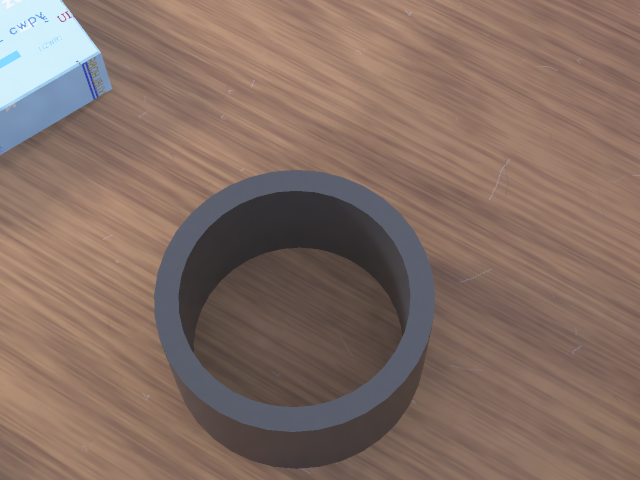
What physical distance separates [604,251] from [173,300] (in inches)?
6.52

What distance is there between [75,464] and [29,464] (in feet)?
0.053

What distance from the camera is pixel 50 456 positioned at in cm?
43.1

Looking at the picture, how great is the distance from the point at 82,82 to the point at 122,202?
0.161ft

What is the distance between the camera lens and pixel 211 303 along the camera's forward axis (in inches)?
17.88

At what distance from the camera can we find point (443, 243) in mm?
463

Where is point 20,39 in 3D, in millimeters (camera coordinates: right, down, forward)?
(-114, -76, 469)

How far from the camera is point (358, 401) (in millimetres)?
389

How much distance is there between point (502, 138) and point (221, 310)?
5.08 inches

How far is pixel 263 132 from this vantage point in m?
0.483

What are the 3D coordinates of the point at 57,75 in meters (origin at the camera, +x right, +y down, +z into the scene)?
(-0.098, -0.062, 0.463)

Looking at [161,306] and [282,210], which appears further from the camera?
[282,210]

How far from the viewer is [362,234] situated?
1.420 ft

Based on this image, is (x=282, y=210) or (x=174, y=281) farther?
(x=282, y=210)

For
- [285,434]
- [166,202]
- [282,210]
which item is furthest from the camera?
[166,202]

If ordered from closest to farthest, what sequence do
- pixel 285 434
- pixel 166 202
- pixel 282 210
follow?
1. pixel 285 434
2. pixel 282 210
3. pixel 166 202

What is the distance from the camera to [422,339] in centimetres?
39.7

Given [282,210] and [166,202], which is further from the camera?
[166,202]

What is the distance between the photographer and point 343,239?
44.6cm

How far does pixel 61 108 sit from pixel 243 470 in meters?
0.159

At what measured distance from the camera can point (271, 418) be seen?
0.387 m

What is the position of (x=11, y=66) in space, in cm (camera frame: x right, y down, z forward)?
(-11.6, -6.5, 46.4)

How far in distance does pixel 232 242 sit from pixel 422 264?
0.238ft
